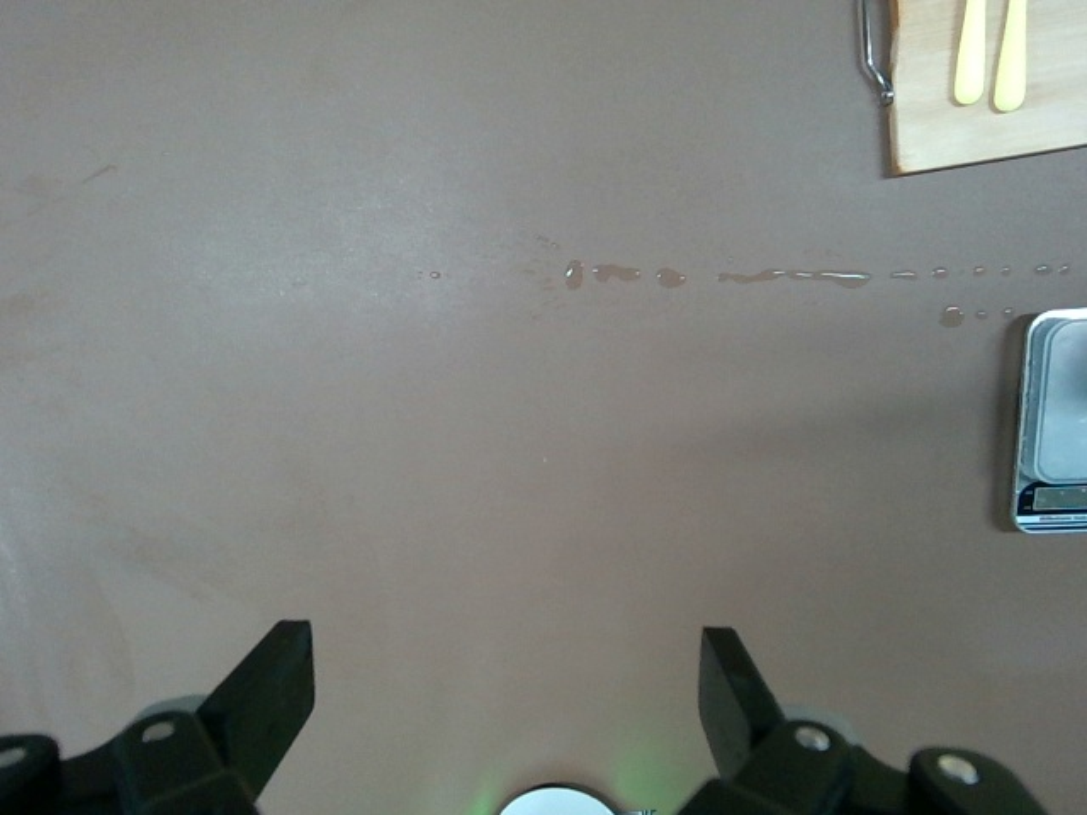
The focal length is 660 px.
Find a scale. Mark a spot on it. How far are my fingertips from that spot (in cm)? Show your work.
Where the fingertips would meet: pixel (507, 663), depth ≈ 16.4 cm
Scale: pixel (1050, 457), depth ≈ 56.8 cm
Forward = object depth - fingertip depth = 56.8 - 16.4 = 40.4 cm
Right of the fingertips ≈ 44.7 cm
Down from the fingertips ≈ -2.5 cm
Distance = sqrt(forward^2 + right^2 + down^2) = sqrt(40.4^2 + 44.7^2 + (-2.5)^2) = 60.3 cm
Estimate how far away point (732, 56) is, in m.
0.550
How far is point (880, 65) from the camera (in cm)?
54.0
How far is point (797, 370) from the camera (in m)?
0.601
